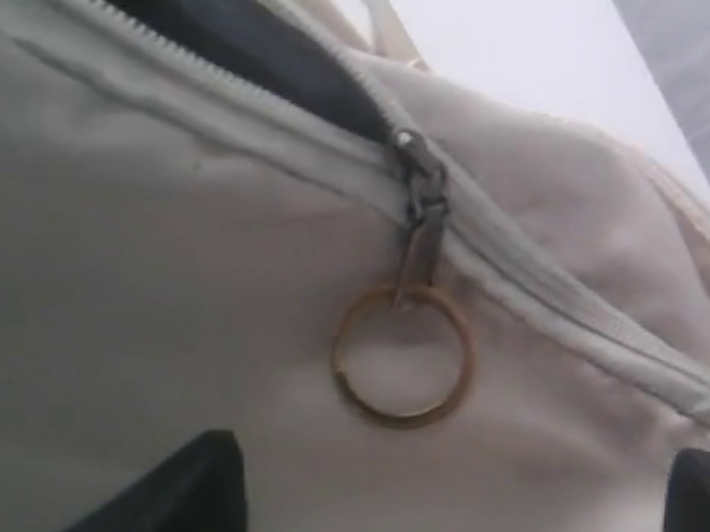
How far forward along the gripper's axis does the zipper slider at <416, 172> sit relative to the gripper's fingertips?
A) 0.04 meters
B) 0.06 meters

A) 0.04 meters

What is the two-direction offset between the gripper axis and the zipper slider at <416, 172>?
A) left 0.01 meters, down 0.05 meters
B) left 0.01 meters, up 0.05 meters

B) left 0.01 meters, up 0.05 meters

